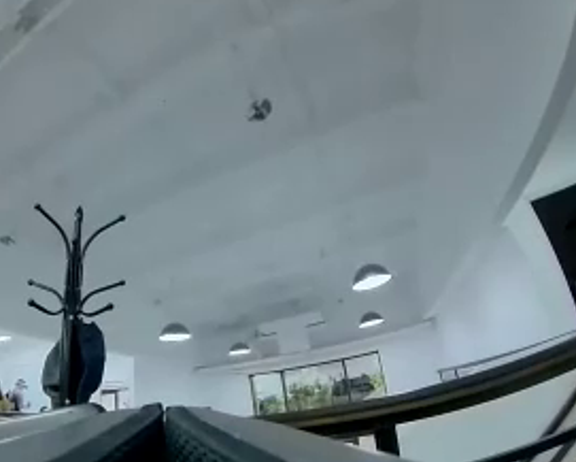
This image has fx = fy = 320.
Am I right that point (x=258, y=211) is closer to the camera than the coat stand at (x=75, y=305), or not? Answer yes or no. no
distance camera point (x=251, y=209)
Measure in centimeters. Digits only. 554.4
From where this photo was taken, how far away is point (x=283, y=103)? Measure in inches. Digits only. 158.1
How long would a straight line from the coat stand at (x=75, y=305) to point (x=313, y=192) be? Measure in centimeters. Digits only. 487.0
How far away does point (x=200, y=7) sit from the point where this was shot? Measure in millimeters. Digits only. 2687
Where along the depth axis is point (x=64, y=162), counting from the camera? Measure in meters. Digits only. 3.518
